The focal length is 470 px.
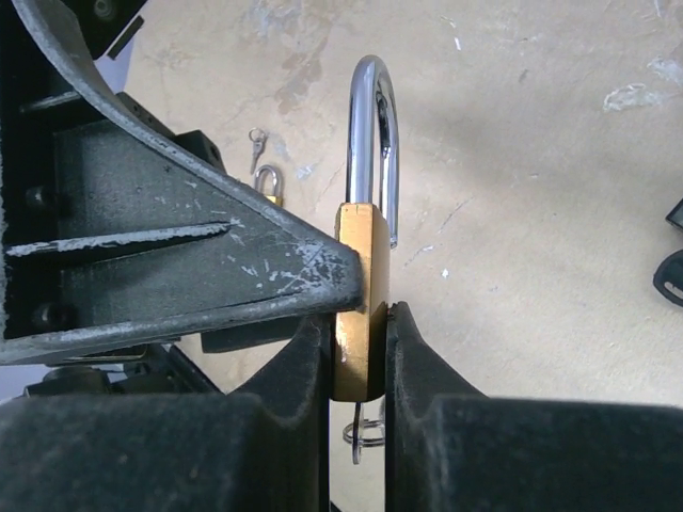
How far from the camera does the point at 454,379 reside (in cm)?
8.3

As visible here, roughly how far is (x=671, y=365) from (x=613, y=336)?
0.032 metres

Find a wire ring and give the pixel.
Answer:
[360,435]

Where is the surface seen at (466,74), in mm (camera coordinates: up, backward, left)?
(122, -307, -84)

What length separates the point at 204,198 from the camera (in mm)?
119

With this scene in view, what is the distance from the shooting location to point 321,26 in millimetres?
383

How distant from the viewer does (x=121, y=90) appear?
589 millimetres

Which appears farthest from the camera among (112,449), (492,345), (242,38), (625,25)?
(242,38)

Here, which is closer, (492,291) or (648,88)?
(648,88)

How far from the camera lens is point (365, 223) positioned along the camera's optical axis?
0.121 metres

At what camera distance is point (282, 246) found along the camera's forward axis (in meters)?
0.113

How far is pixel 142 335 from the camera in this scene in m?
0.108

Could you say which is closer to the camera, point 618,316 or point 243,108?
point 618,316

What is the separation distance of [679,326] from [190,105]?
0.472m

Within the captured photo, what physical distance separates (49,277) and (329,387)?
0.264 feet

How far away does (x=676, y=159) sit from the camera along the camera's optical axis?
0.774ft

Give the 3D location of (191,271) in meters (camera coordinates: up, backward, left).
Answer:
(-0.004, -0.116, 0.037)

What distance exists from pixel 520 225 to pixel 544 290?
4.4 cm
